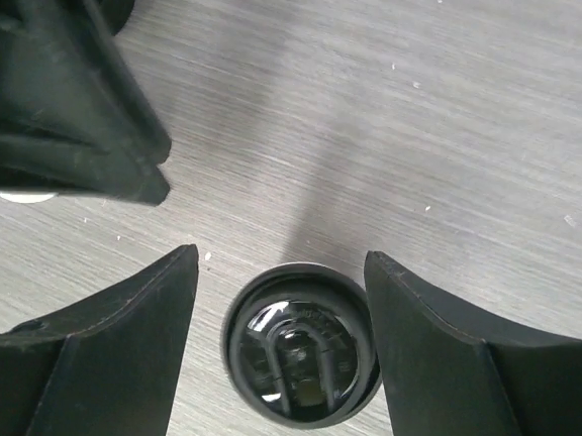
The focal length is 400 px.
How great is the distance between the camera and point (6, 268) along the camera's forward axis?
0.347m

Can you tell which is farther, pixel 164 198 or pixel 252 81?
pixel 252 81

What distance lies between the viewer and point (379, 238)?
30.0cm

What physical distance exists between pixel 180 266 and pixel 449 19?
0.907 ft

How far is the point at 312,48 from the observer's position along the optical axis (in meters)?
0.305

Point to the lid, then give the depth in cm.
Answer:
(300, 355), 20.0 cm

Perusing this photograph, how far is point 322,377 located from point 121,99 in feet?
0.538

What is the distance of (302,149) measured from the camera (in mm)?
307

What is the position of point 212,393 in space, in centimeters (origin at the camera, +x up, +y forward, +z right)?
(-14.3, 32.1, -6.4)

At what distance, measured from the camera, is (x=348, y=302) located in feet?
0.662

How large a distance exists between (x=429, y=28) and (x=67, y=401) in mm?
318

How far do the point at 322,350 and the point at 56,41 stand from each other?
16.9 centimetres

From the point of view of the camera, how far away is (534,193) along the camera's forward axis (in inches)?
11.16

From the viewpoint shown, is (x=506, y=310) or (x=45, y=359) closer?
(x=45, y=359)

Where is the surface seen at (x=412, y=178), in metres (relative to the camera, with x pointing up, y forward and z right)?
(0.030, 0.296, 0.091)

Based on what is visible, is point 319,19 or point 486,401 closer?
point 486,401

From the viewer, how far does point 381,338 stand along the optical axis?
4.90 inches

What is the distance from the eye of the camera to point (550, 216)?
0.926 feet
